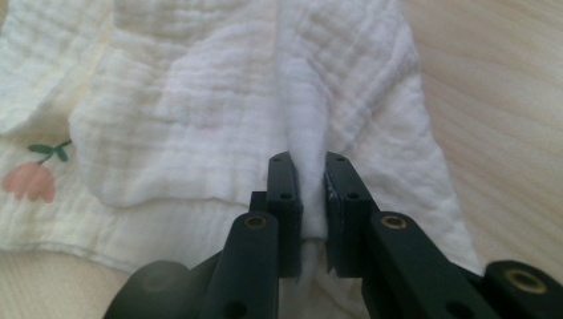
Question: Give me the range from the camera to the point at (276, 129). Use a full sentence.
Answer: The point at (276, 129) has a depth from the camera of 10.6 cm.

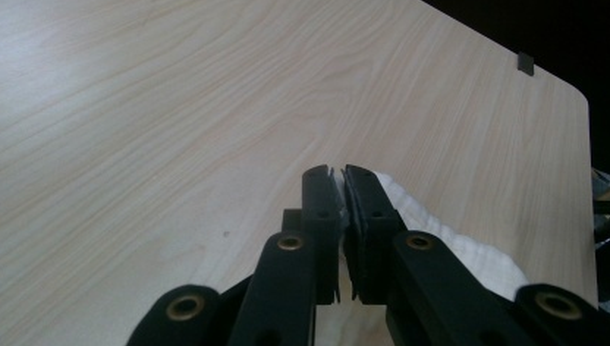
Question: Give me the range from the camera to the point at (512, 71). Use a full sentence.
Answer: The point at (512, 71) has a depth from the camera of 38.0 cm.

